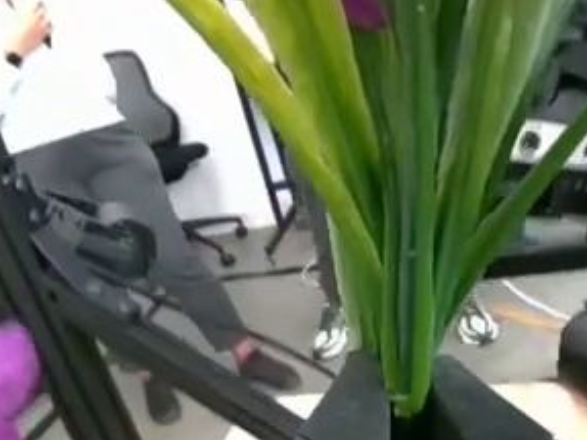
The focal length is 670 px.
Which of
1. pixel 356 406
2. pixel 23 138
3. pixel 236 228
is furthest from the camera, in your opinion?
pixel 236 228

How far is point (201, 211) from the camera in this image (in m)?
3.58

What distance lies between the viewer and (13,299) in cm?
41.4

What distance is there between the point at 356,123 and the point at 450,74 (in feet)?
0.05

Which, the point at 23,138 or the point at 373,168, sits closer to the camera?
the point at 373,168

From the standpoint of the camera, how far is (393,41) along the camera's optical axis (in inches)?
3.45

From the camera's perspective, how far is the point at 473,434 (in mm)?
72

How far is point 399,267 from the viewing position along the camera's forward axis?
9.0 cm

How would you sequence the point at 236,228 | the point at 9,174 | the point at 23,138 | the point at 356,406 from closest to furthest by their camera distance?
the point at 356,406
the point at 9,174
the point at 23,138
the point at 236,228

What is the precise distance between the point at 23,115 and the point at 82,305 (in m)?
1.62

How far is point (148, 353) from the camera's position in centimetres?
40.1

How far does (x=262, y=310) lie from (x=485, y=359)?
1074 mm

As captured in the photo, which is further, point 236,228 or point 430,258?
point 236,228

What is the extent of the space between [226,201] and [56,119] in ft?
5.45

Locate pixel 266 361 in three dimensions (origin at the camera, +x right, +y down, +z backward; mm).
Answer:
(-89, 500, -2331)

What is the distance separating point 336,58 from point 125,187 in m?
1.95

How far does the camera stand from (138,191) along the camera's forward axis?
198.6 cm

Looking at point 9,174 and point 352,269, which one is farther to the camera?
point 9,174

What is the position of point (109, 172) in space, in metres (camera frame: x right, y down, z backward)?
(-0.518, -0.130, -1.958)

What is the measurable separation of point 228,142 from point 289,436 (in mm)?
3027

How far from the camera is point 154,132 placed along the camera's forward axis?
339.2 centimetres

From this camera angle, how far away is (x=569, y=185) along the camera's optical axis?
0.589 ft

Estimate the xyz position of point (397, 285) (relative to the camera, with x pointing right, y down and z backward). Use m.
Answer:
(0.015, 0.009, -0.091)
